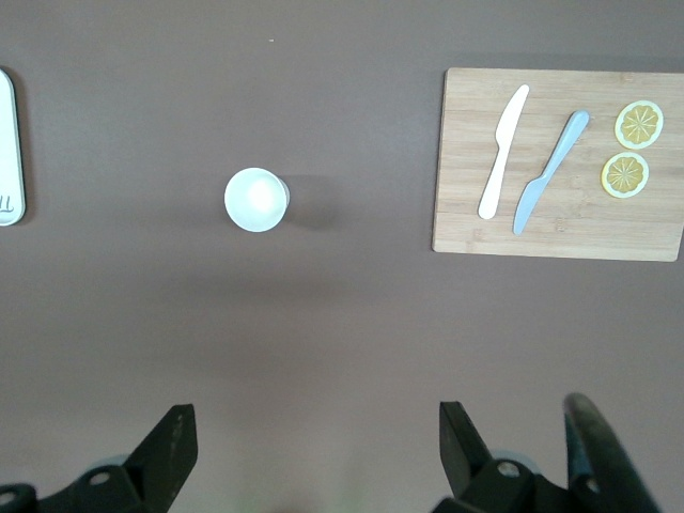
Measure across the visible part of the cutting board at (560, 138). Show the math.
True size ≈ 23.9 cm
Opposite edges: (557, 257), (562, 71)
Size in pixels = √((562 − 557)² + (257 − 71)²) = 186 px
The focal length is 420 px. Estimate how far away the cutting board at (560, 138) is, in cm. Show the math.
Depth = focal length × true size / size in pixels = 420 × 23.9 / 186 = 54.0 cm
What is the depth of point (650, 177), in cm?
53.5
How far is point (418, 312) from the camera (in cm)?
59.9
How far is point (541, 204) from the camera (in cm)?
54.7
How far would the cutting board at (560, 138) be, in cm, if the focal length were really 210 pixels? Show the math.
Depth = focal length × true size / size in pixels = 210 × 23.9 / 186 = 27.0 cm
